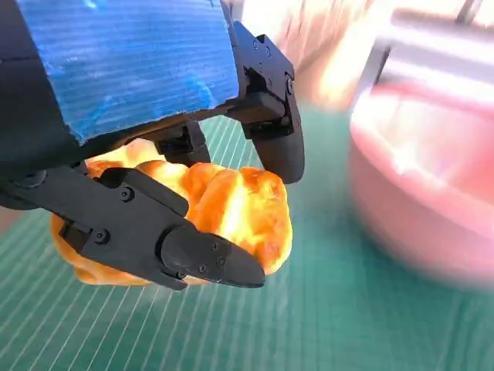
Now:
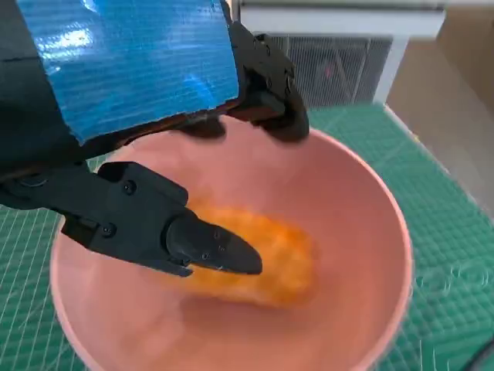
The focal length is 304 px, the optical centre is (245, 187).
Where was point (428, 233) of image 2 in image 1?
out of view
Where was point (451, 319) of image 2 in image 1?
out of view
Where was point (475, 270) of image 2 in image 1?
out of view
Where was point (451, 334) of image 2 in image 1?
out of view
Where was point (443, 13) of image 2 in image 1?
out of view
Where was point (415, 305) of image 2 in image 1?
out of view
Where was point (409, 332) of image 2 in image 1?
out of view
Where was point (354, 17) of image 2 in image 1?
out of view
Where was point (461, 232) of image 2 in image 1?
out of view
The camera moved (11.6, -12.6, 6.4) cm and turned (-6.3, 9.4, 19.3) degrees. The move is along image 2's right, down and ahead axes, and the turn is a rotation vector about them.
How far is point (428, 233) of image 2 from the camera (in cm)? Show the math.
Match in image 1: out of view, so can't triangulate
Estimated depth ≈ 28.4 cm
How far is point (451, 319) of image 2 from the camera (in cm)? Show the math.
Match in image 1: out of view, so can't triangulate
Estimated depth ≈ 22.9 cm
